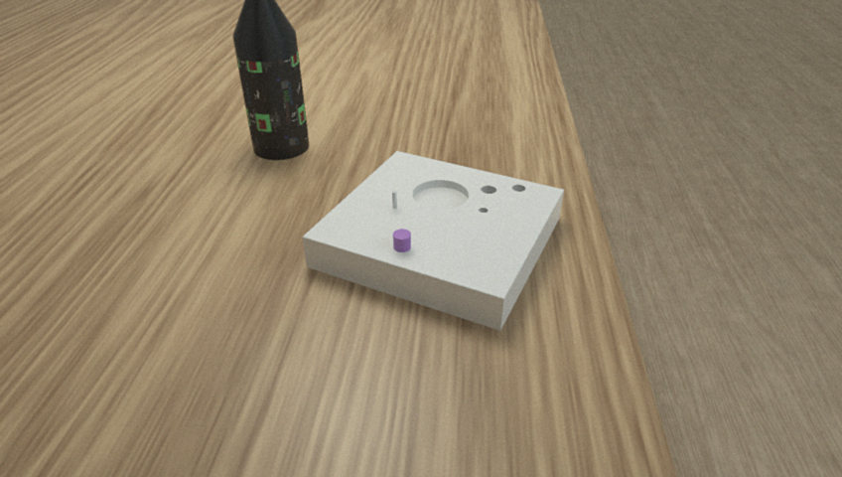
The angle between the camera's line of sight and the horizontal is 36°.
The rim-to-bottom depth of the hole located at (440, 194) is 8 millimeters.
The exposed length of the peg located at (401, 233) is 13 millimeters.
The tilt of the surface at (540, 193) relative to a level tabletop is 0°.
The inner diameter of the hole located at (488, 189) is 15 millimeters.
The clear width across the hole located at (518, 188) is 13 millimeters.
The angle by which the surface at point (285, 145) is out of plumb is 1°.
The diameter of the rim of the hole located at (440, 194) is 53 millimeters.
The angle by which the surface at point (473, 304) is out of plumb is 0°.
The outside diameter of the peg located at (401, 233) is 15 millimeters.
